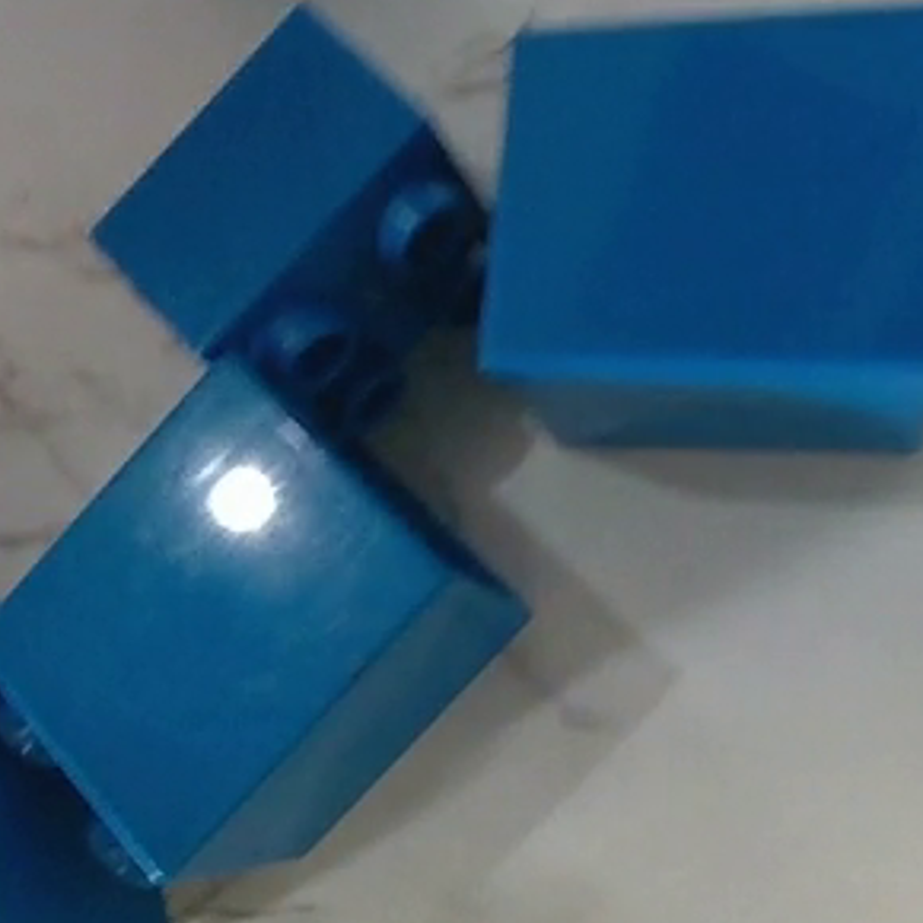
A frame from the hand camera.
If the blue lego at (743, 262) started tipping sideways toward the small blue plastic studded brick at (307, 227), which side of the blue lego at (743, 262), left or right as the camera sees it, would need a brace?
left
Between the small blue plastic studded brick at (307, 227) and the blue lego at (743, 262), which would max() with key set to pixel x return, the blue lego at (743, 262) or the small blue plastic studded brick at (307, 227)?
the blue lego
